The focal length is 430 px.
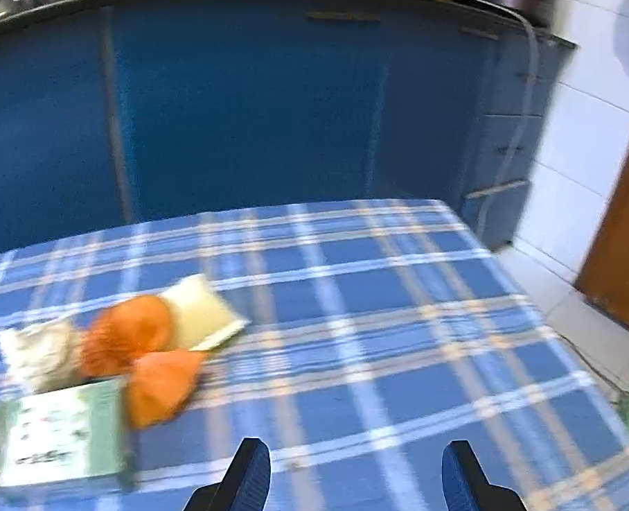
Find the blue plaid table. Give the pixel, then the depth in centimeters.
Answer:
(370,350), 26.6 centimeters

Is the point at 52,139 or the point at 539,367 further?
the point at 52,139

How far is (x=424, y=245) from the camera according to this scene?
1.227ft

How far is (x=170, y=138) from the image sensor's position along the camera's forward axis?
571mm

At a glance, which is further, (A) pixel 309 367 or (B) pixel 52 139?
(B) pixel 52 139

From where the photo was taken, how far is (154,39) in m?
0.483

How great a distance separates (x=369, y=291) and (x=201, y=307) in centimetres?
12.5

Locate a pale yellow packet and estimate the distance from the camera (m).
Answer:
[207,312], 0.262 m

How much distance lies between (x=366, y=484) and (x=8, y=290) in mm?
341

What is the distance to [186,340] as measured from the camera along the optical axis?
0.813 feet

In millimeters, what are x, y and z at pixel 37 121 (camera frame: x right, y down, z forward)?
(-346, -184, 438)

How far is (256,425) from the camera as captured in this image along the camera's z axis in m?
0.217

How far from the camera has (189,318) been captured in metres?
0.256

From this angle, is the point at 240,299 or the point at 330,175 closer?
the point at 240,299

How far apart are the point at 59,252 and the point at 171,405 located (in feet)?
0.780

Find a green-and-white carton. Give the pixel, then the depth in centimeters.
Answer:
[58, 440], 17.4 centimeters

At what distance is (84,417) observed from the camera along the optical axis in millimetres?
186

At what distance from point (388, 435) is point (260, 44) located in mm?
565

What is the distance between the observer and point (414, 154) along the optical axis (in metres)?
0.912

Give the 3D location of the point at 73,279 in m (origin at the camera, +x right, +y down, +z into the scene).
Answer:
(-0.207, 0.011, 0.326)

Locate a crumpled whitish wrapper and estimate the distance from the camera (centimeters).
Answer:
(37,350), 19.5 centimeters
